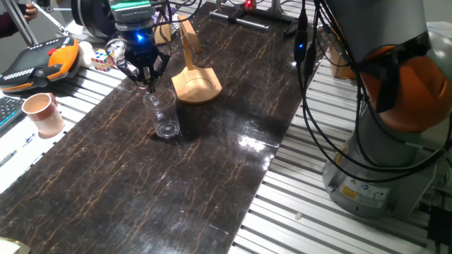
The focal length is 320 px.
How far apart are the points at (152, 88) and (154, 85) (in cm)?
1.1
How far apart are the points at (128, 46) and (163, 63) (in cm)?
9.7
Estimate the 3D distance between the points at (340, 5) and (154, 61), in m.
0.475
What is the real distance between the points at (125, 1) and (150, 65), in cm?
15.8
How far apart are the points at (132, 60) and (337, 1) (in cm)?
49.7
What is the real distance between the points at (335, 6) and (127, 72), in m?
0.510
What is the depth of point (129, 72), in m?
0.799
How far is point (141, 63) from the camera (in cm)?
79.8
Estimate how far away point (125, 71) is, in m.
0.795
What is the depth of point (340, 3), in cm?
48.3
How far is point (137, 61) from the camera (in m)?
0.785
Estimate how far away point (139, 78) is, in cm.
82.1
